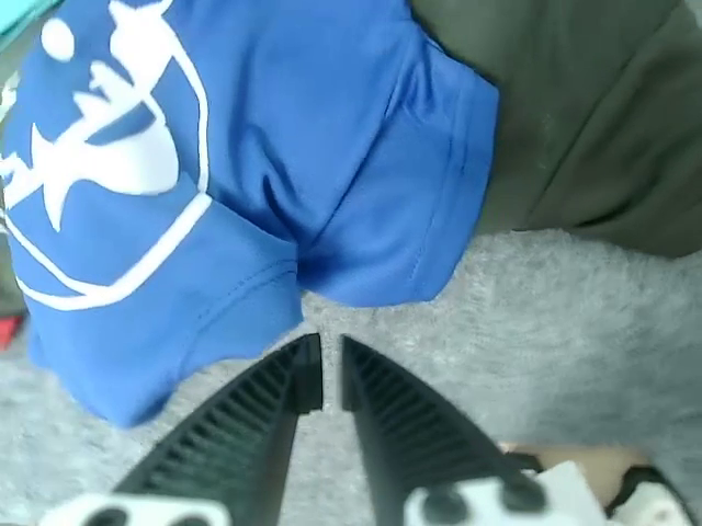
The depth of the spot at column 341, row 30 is 19 centimeters.
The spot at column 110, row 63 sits 18 centimeters from the camera.
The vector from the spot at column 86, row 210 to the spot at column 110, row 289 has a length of 3 centimeters.
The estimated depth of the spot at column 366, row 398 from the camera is 11 centimeters.
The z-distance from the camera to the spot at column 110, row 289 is 18 centimeters.
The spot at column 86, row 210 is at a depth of 17 centimeters.
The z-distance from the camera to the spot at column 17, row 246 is 19 centimeters.
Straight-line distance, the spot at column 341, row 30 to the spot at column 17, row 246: 15 centimeters.
